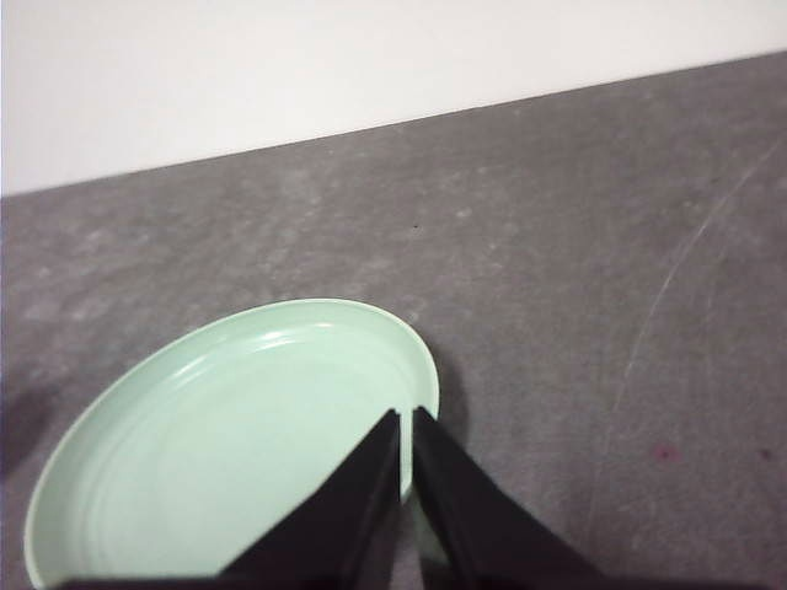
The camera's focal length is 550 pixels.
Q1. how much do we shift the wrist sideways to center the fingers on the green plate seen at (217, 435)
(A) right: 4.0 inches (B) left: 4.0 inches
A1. (B)

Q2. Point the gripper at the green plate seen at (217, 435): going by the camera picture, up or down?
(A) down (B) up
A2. (A)

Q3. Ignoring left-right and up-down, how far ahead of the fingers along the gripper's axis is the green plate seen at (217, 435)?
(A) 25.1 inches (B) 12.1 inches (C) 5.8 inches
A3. (C)

